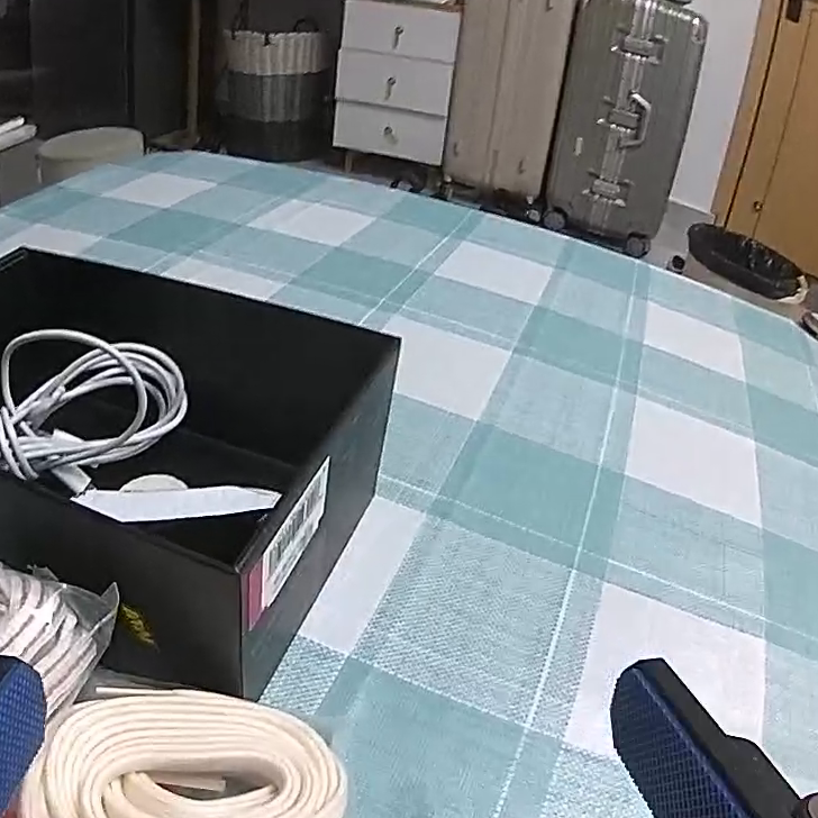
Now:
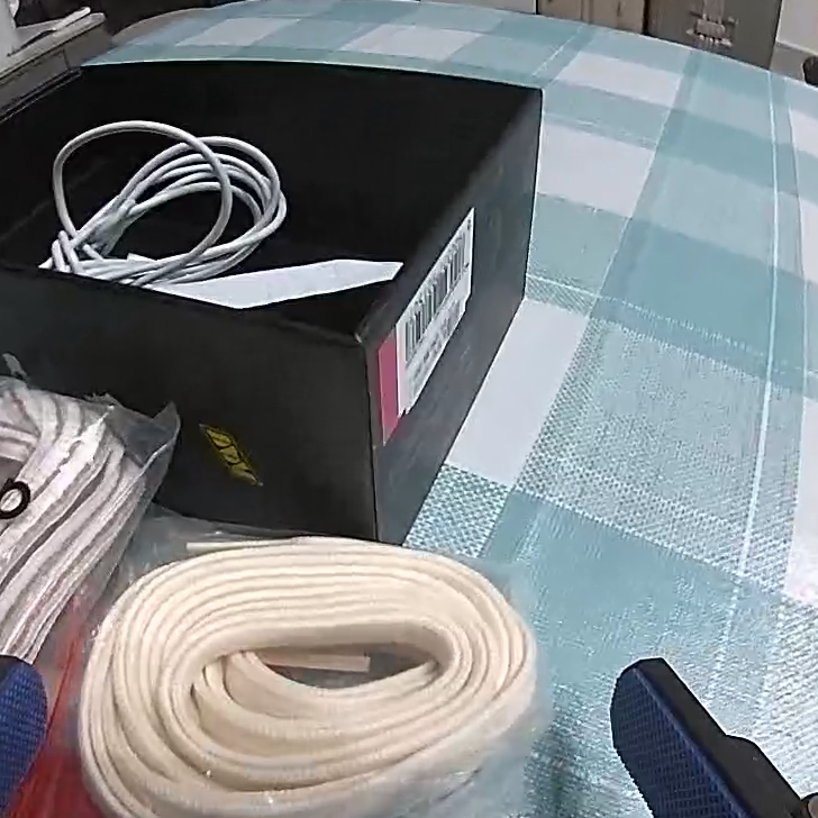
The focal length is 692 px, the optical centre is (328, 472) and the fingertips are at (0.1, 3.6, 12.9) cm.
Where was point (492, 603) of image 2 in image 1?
[318, 748]
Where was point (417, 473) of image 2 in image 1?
[275, 642]
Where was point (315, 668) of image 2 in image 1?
[188, 786]
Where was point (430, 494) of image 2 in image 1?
[284, 659]
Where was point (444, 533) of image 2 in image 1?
[292, 689]
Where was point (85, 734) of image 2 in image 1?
out of view
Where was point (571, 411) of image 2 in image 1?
[401, 596]
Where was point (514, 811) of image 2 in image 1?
out of view
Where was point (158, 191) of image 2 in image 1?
[85, 381]
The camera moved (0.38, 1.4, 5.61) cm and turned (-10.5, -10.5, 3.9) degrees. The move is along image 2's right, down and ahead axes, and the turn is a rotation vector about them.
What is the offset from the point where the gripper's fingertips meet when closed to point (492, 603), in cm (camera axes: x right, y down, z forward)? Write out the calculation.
In image 1: (318, 748)
Lens distortion: too large to triangulate
Depth ~ 13.2 cm
Right of the camera = (x - centre x) * depth / focal length = (492 - 328) * 13.2 / 692 = 3.1 cm
Down from the camera = (y - centre y) * depth / focal length = (603 - 472) * 13.2 / 692 = 2.5 cm
Offset = (right, down, depth) - fingertips = (3.1, 2.5, 13.2) - (0.1, 3.6, 12.9) = (3.0, -1.1, 0.3) cm
Between the fingers? maybe
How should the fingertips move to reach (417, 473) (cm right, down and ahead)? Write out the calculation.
In image 1: (275, 642)
Lens distortion: too large to triangulate
Depth ~ 16.3 cm
Right of the camera = (x - centre x) * depth / focal length = (417 - 328) * 16.3 / 692 = 2.1 cm
Down from the camera = (y - centre y) * depth / focal length = (473 - 472) * 16.3 / 692 = 0.0 cm
Offset = (right, down, depth) - fingertips = (2.1, 0.0, 16.3) - (0.1, 3.6, 12.9) = (2.0, -3.6, 3.4) cm
Between the fingers? no
